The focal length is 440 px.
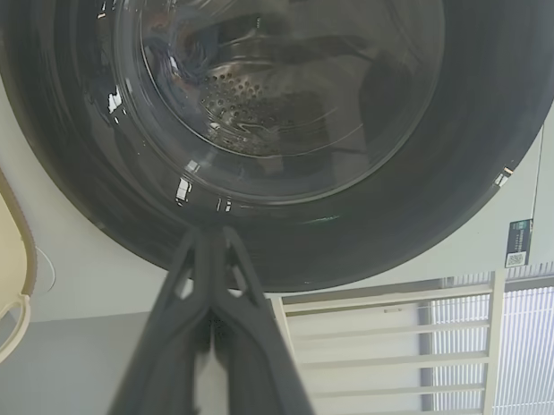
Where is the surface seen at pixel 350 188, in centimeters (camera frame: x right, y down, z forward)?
(7.1, -1.9, 43.0)

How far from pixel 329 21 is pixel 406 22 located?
0.065 meters

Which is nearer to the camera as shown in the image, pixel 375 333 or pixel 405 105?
pixel 405 105

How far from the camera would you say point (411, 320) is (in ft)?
5.660

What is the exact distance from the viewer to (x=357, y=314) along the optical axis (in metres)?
1.733

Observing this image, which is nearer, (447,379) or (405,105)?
(405,105)

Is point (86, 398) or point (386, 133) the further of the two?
point (86, 398)

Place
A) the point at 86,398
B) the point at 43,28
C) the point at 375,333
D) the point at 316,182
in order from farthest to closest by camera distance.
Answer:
the point at 375,333 → the point at 86,398 → the point at 316,182 → the point at 43,28

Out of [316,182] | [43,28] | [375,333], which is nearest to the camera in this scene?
[43,28]

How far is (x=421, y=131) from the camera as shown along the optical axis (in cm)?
39.9

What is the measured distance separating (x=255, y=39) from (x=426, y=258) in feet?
1.005

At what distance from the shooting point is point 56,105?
362 millimetres

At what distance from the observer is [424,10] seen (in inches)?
14.30

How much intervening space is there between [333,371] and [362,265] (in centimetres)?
158.8

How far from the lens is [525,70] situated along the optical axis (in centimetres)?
34.9

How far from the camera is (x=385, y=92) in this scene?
1.306 feet

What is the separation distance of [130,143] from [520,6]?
1.135ft

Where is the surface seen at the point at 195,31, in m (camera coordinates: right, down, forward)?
(-0.075, -0.165, 0.386)

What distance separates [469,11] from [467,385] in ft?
5.907

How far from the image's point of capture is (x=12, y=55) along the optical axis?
334 mm

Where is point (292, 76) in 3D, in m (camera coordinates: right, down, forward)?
(0.015, -0.125, 0.408)

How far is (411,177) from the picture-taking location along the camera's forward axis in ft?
1.365

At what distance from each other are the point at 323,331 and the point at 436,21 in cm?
157.0
